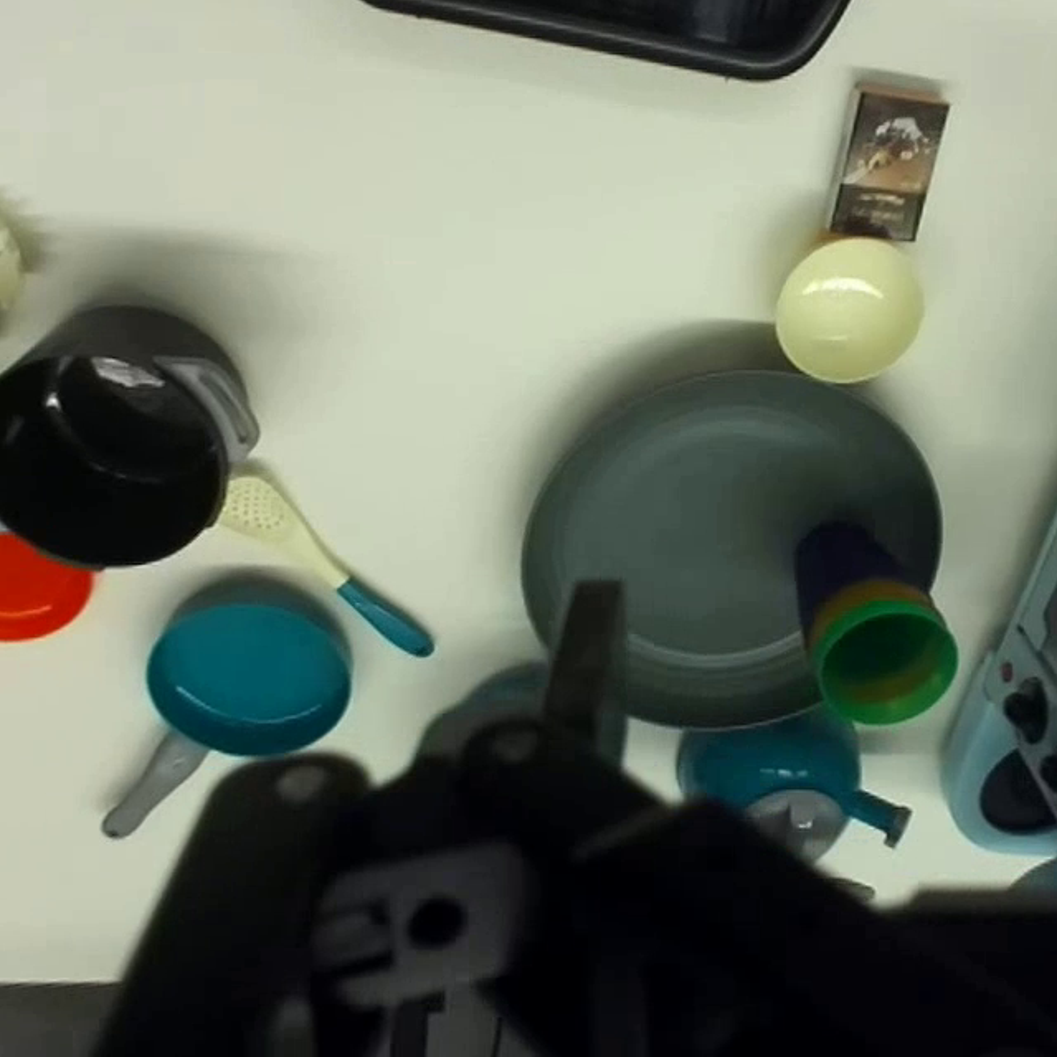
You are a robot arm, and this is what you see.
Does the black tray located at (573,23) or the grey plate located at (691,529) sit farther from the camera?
Farther: the grey plate
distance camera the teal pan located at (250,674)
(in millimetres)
723 millimetres, roughly.
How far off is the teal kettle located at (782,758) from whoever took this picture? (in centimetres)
Approximately 76.2 centimetres.
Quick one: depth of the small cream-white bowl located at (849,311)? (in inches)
It's about 25.9 inches away.
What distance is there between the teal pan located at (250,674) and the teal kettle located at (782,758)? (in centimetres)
About 32.7 centimetres.
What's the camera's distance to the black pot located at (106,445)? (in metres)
The camera is 0.643 metres from the black pot located at (106,445).
